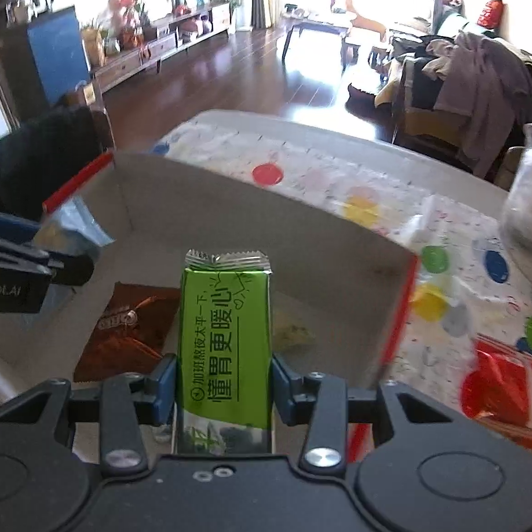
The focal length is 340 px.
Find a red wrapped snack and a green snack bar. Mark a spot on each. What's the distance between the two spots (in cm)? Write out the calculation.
Red wrapped snack: at (506, 391), depth ~ 20.2 cm
Green snack bar: at (225, 341), depth ~ 14.2 cm
Difference in the image plane ~ 24.6 cm
Depth difference = 20.2 - 14.2 = 6.0 cm
Straight-line distance = sqrt(difference in the image plane**2 + depth difference**2) = sqrt(24.6**2 + 6.0**2) = 25.3 cm
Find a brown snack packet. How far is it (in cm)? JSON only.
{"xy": [129, 329], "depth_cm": 24.3}
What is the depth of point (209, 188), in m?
0.272
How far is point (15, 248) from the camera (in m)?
0.126
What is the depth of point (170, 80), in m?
2.563
